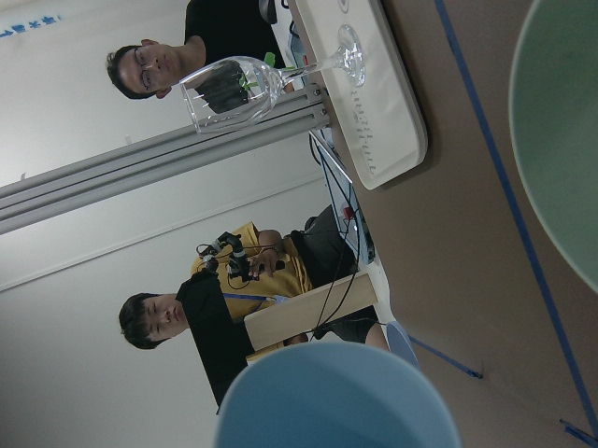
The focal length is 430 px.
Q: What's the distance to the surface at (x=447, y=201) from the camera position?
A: 15.9 in
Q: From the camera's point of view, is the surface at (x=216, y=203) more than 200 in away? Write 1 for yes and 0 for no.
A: 0
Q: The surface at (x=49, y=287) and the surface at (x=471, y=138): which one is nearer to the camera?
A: the surface at (x=471, y=138)
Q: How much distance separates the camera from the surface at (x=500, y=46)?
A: 10.4 in
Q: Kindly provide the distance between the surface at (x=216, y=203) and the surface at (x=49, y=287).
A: 41.3 in
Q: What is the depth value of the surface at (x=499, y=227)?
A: 13.2 in
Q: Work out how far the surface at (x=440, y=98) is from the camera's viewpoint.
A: 13.8 in
